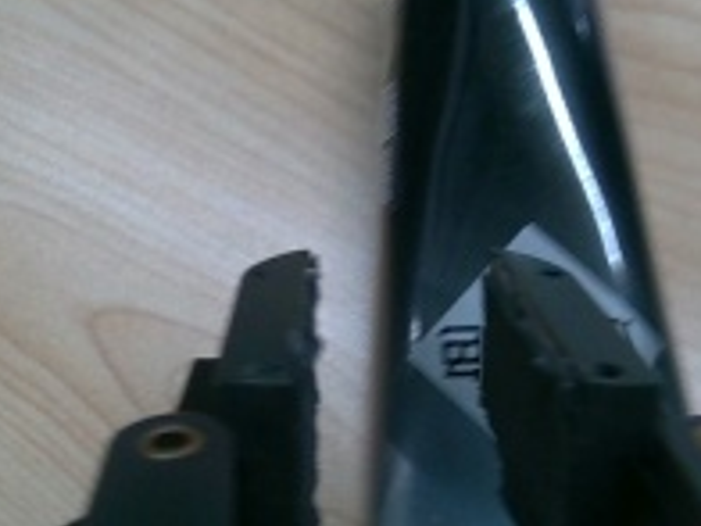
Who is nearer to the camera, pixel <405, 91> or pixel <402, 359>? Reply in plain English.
It looks like pixel <402, 359> is nearer.
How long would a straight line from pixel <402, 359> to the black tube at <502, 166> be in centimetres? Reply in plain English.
Roughly 3.1 cm in a straight line.
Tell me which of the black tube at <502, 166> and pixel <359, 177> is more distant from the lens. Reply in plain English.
Pixel <359, 177>, it's more distant.
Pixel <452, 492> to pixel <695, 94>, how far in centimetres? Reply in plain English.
It's about 11.1 cm.
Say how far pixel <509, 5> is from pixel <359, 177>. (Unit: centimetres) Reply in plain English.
Around 5.0 cm.
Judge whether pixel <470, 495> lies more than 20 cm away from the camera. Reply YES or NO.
NO
